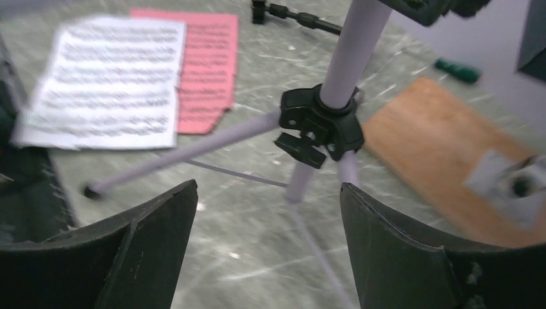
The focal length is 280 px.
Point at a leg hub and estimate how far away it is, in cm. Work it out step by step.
Pixel: (320, 121)
Endpoints: (313, 87), (322, 164)
Apparent size = √((322 − 313)² + (164 − 87)²) = 78 px
Real size ≈ 5.0 cm
Depth = focal length × real size / apparent size = 280 × 5.0 / 78 = 17.9 cm
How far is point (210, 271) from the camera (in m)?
0.33
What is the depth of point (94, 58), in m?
0.47
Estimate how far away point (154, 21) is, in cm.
53.9
